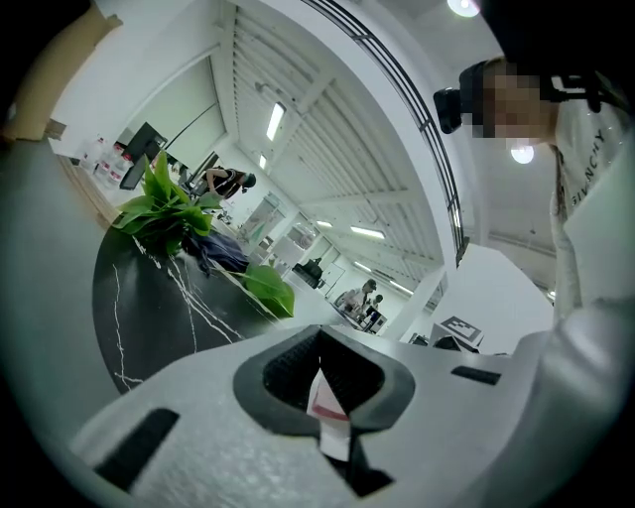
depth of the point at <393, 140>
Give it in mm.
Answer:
Estimated at 1292 mm.
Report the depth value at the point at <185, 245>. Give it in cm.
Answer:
Its depth is about 19.6 cm.
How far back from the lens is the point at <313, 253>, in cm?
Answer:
I'd say 485.5 cm.
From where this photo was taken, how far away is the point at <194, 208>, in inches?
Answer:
Somewhere near 6.0 in.
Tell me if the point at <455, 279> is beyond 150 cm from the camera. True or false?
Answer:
True
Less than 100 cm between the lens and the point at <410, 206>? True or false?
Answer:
False
